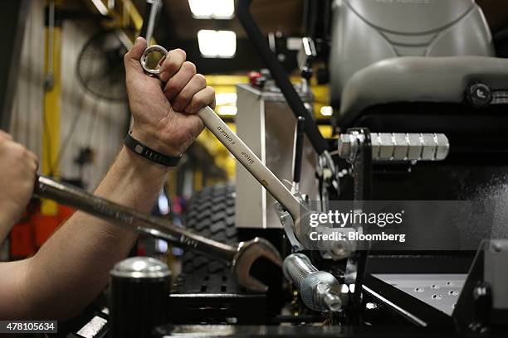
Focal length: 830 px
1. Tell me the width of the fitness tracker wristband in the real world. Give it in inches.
0.5
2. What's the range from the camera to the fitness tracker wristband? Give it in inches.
36.7
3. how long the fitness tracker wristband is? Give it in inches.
2.6
